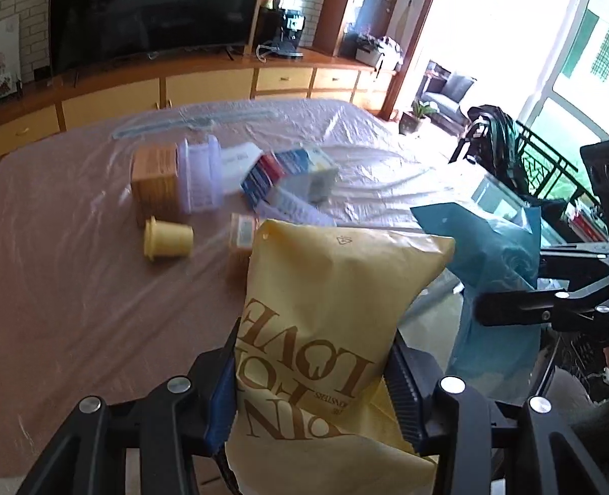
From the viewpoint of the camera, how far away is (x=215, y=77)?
1.53 meters

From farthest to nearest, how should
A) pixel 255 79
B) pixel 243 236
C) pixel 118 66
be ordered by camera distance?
1. pixel 255 79
2. pixel 118 66
3. pixel 243 236

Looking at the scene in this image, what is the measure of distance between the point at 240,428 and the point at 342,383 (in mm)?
38

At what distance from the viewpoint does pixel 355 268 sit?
95mm

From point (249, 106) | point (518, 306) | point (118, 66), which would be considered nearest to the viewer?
point (518, 306)

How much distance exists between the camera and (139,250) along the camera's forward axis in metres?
0.25

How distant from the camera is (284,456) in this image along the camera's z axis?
0.274 feet

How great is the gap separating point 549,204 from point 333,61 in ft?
5.85

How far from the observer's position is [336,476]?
0.08 metres

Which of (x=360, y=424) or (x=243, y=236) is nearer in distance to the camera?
(x=360, y=424)

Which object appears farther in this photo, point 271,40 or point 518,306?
point 271,40

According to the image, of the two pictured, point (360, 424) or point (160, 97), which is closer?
point (360, 424)

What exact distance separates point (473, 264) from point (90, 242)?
303 mm

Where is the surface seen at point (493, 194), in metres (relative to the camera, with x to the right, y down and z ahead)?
(0.721, -0.208, 1.019)

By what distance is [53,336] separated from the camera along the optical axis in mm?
176

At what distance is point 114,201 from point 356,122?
0.43 m

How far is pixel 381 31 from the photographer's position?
2.26 m

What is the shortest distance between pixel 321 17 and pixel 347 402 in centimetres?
282.5

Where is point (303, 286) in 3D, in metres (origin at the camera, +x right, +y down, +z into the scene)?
(0.000, 0.012, 0.097)

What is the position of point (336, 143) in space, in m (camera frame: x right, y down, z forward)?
(0.048, -0.159, 0.456)

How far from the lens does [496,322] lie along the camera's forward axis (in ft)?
0.41

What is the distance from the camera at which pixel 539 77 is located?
1.49 meters

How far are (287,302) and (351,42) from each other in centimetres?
274.6
